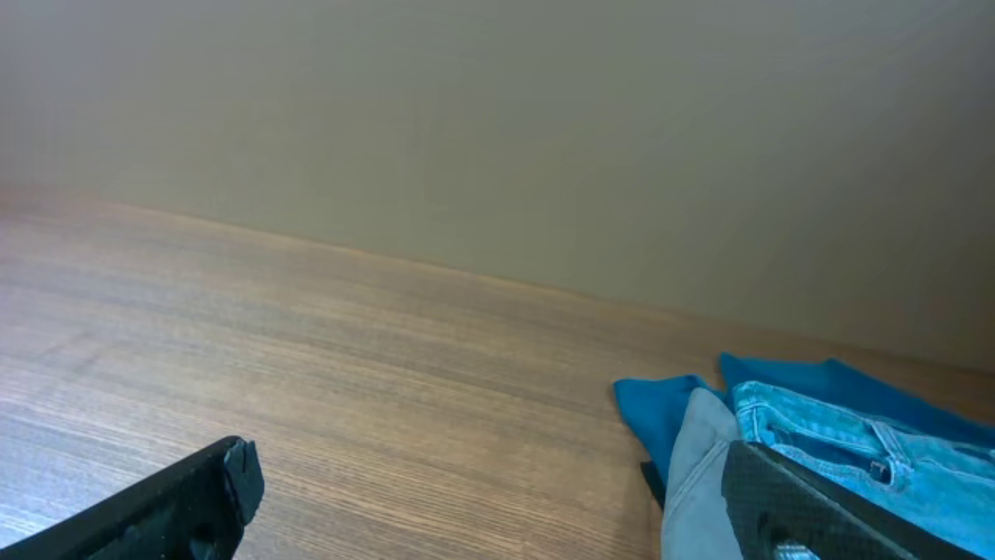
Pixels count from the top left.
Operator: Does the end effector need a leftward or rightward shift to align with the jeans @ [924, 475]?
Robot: right
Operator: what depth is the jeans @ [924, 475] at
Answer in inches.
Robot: 13.5in
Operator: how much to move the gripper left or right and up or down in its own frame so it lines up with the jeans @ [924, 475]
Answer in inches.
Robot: 11.6in to the right and 7.7in down
